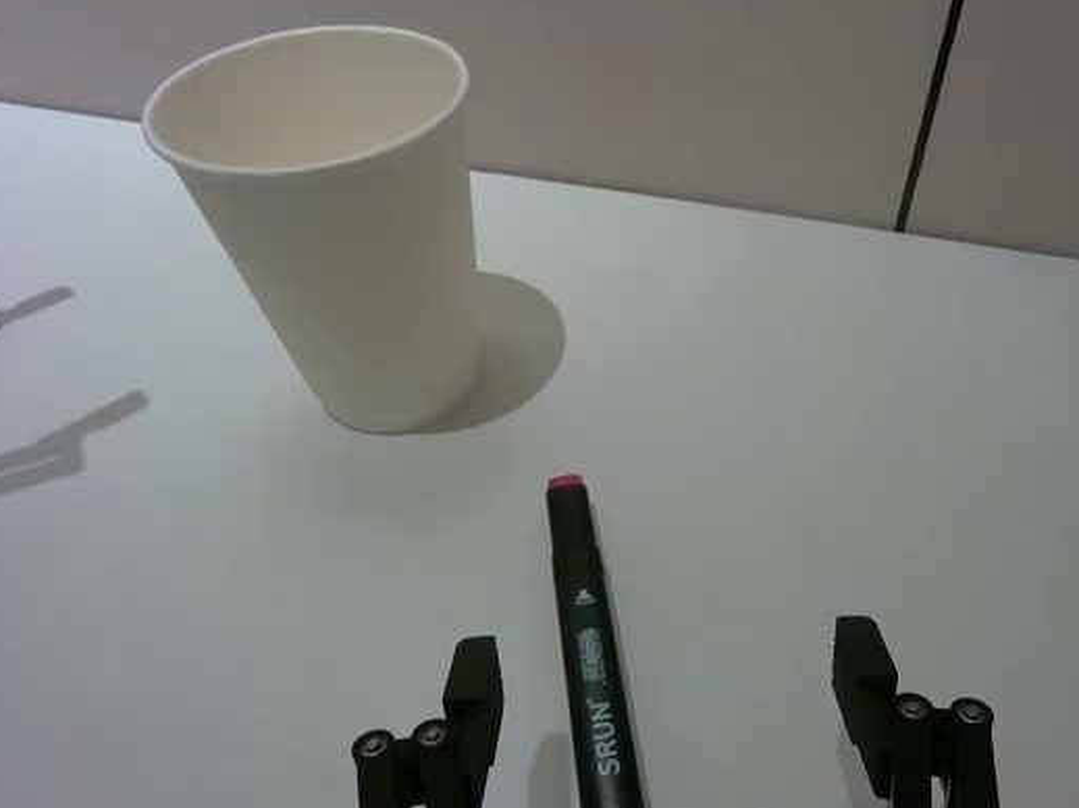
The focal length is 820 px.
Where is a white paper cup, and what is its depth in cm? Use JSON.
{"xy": [317, 140], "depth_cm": 27.1}
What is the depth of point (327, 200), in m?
0.208
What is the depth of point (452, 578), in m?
0.254
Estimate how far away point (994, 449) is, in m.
0.283
